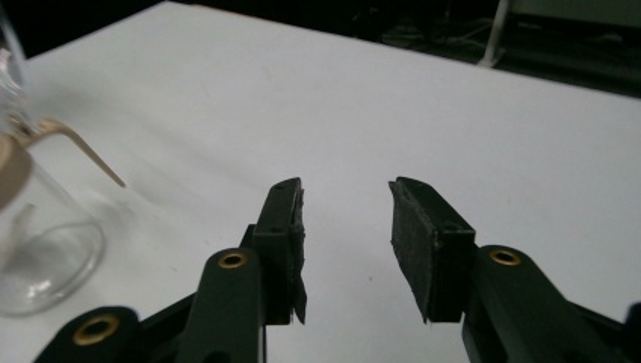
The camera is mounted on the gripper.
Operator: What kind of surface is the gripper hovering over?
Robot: It is over a plain white tabletop.
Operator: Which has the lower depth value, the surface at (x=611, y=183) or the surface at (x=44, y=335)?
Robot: the surface at (x=44, y=335)
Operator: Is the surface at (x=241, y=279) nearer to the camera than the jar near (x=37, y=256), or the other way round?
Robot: the surface at (x=241, y=279)
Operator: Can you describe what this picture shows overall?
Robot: Two dark gripper fingers with brass-coloured fittings reach in from the bottom of the view. On the left, partly cut off, are a clear container with a tan rim and a thin, curved tan piece. The background beyond the far edge is mostly dark.
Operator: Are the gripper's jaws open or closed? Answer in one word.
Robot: Open
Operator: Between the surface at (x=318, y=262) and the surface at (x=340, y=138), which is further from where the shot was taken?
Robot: the surface at (x=340, y=138)
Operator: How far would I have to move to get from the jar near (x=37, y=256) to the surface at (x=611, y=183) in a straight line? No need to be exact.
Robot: 39 centimeters
